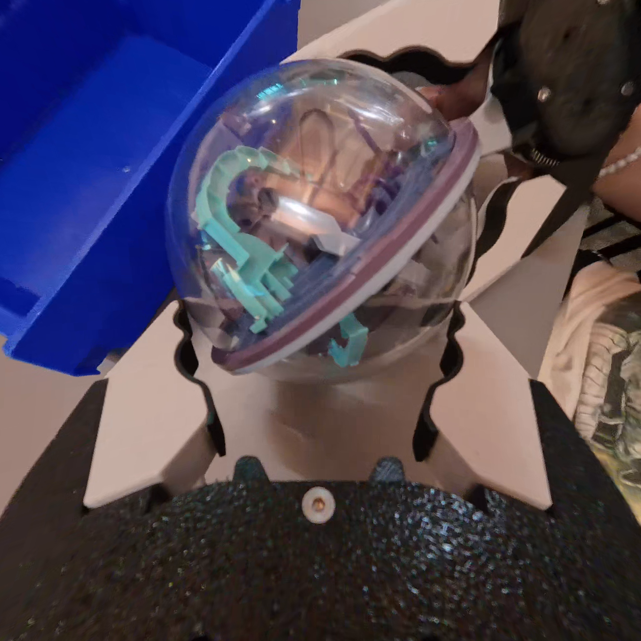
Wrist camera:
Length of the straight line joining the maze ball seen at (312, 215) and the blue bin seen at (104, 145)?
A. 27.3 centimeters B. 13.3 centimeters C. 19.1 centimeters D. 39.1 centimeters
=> A
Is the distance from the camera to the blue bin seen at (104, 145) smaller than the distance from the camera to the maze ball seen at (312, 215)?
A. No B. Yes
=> A
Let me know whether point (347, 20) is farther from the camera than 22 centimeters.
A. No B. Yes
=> B
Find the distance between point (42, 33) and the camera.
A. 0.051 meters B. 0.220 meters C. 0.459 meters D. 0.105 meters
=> B
